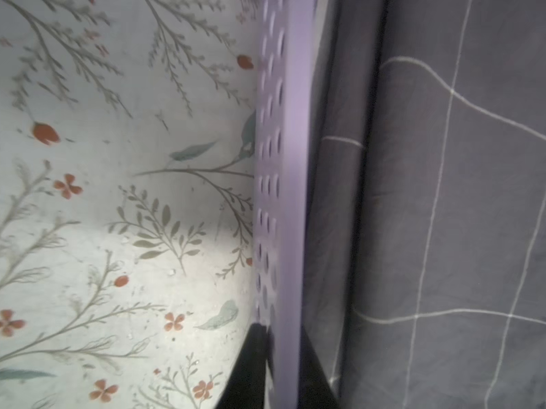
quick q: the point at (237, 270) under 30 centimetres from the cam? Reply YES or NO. YES
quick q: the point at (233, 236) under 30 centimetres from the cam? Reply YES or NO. YES
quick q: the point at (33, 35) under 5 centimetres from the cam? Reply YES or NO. NO
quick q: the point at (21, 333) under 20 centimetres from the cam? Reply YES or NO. YES
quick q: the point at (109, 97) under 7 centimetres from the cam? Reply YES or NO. NO
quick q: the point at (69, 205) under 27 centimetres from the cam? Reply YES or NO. YES
